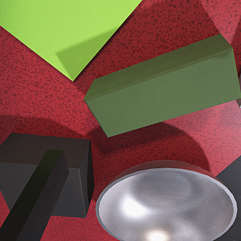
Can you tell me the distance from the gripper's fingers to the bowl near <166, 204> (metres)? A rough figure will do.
0.16
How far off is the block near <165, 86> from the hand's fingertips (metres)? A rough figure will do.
0.05
